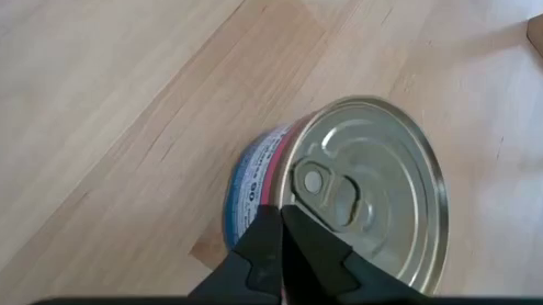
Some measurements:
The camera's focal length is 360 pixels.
Operator: Is the point at (x=485, y=34) less than 20 in out from the lens?
Robot: yes
Operator: Estimate the distance between the camera and the gold-topped tin near (x=371, y=193).
Robot: 5.5 in
Operator: How far from the camera would you say the point at (x=296, y=137) is?
Robot: 4.9 in
Operator: How far is the point at (x=304, y=240) from where the picture was taken?
Robot: 3.2 in
Operator: Estimate the true distance between the point at (x=296, y=137) and the gold-topped tin near (x=371, y=193).
Robot: 1.5 in
Operator: Which one is closer up, the point at (x=1, y=151) or the point at (x=179, y=51)?
Robot: the point at (x=1, y=151)
Operator: How far from the camera would you say the point at (x=144, y=273) is?
Robot: 4.8 in
